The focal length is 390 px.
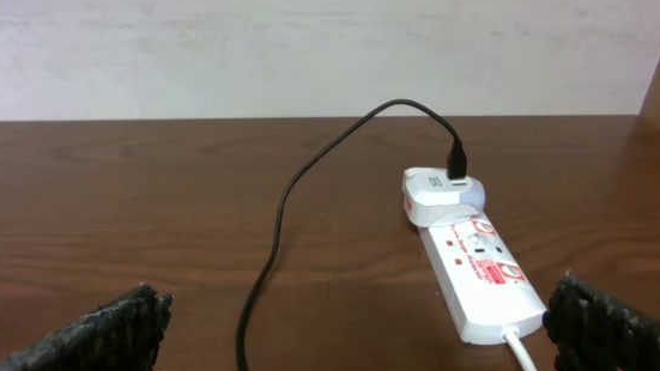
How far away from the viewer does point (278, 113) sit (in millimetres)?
614

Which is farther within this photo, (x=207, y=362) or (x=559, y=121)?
(x=559, y=121)

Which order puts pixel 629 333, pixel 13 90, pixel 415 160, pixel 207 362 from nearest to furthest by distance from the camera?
pixel 629 333 → pixel 207 362 → pixel 415 160 → pixel 13 90

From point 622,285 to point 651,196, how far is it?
18.2 centimetres

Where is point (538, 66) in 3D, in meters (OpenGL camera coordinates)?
(0.330, 0.189, -0.595)

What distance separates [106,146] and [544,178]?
56.9 cm

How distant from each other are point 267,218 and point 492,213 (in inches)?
9.23

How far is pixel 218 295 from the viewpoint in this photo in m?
0.314

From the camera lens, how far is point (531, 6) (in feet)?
1.792

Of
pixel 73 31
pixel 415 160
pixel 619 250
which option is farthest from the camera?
pixel 73 31

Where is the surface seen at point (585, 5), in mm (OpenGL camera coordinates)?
(377, 266, -549)

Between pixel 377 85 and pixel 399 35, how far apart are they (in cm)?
8.0

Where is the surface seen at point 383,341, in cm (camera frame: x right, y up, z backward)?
(3.8, -11.0, -27.5)

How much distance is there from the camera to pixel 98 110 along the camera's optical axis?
1.951ft

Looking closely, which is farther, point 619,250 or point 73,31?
point 73,31

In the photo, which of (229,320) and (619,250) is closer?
(229,320)

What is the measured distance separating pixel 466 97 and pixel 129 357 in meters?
0.620

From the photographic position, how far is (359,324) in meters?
0.287

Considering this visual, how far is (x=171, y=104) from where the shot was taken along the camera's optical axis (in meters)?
0.597

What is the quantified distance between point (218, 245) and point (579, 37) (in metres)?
0.601

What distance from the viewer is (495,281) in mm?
282

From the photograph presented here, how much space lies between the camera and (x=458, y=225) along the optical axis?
334 mm

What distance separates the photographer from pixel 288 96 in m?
0.601
